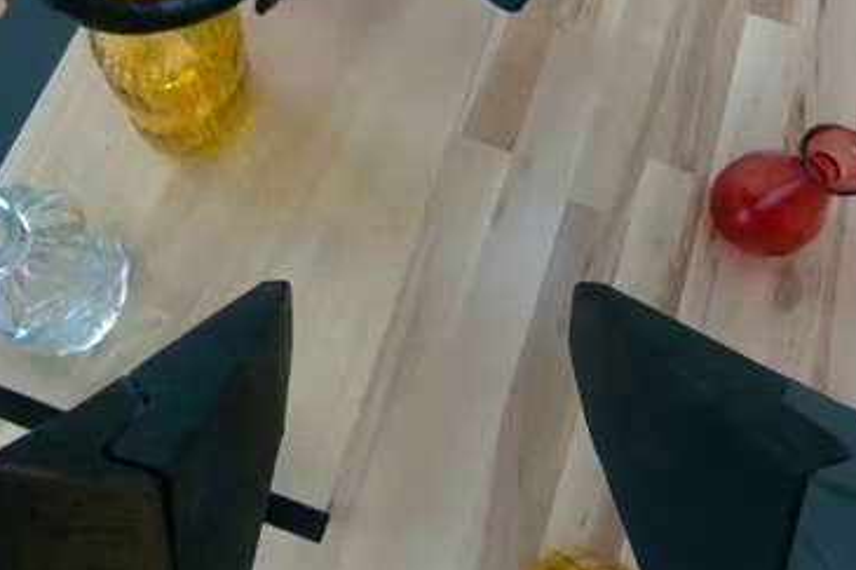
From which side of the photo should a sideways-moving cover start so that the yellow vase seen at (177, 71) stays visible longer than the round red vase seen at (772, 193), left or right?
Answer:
right
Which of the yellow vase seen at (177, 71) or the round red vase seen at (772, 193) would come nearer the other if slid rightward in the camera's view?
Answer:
the yellow vase
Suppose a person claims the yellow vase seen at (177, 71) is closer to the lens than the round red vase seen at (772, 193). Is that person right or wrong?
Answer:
right
